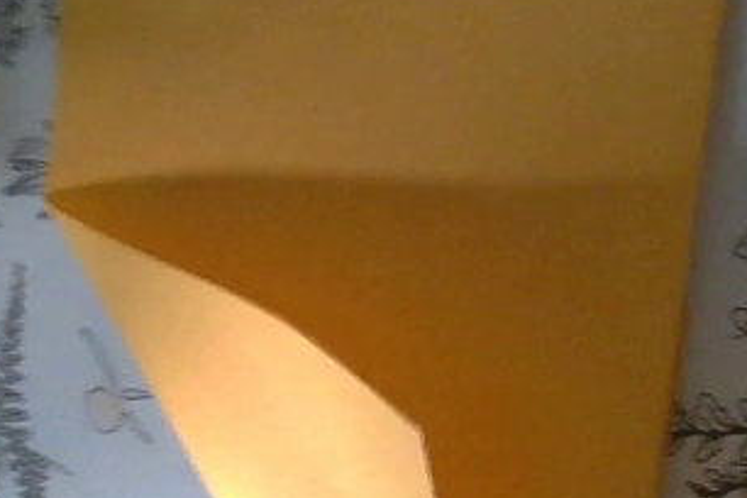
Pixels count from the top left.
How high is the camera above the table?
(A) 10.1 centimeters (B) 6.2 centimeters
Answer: A
